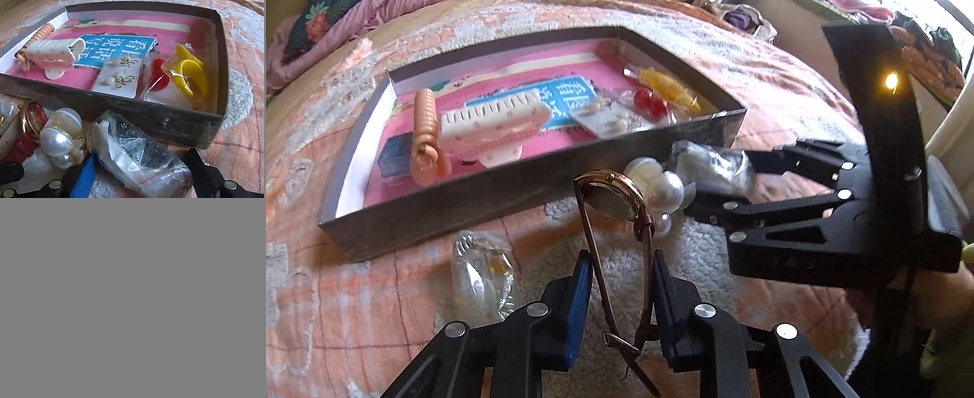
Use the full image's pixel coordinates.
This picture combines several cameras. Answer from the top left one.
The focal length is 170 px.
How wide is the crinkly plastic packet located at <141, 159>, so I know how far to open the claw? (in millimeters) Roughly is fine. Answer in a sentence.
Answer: That'd be about 33 mm.
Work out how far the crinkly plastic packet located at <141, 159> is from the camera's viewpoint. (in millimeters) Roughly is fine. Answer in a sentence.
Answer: The camera is 96 mm from the crinkly plastic packet located at <141, 159>.
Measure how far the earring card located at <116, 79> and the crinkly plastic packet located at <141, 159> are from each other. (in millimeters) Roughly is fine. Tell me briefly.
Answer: Roughly 81 mm in a straight line.
